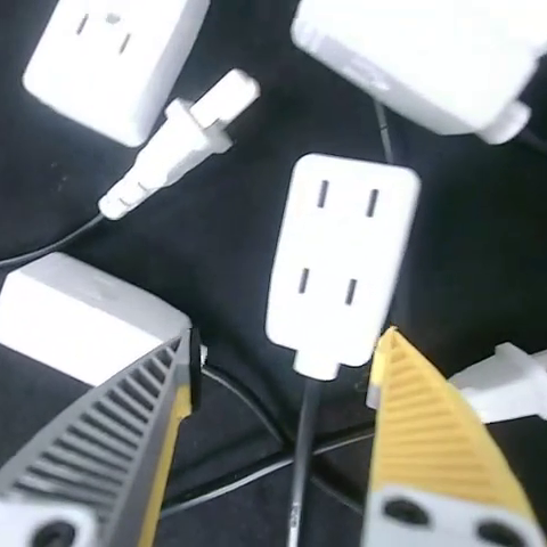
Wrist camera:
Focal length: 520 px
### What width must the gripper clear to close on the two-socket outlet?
30 mm.

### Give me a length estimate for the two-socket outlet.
57 mm.

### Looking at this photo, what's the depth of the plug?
132 mm.

